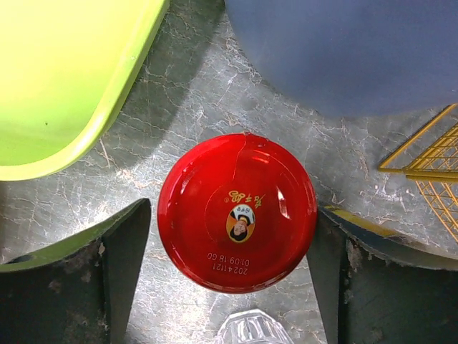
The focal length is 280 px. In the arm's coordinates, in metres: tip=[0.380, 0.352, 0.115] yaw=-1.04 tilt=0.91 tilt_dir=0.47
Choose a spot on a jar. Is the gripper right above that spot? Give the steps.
Jar: pixel (237, 212)
Spot straight below the gripper: (223, 206)
Error right in the image ≈ 0.003 m
Error up in the image ≈ 0.002 m
Image right, in the arm's axes = (cos(yaw), sin(yaw)) = (cos(-1.04), sin(-1.04)) = (0.506, -0.862)
Image up, in the arm's axes = (-sin(yaw), cos(yaw)) = (0.862, 0.506)
Move = error right * image right + error up * image up = 0.003 * (0.506, -0.862) + 0.002 * (0.862, 0.506) = (0.003, -0.002) m
New position = tip + move = (0.380, 0.352) + (0.003, -0.002) = (0.383, 0.350) m
Length of the move = sqrt(0.003^2 + (-0.002)^2) = 0.004 m
Lined up (within 0.02 m)? 0.004 < 0.02, so yes
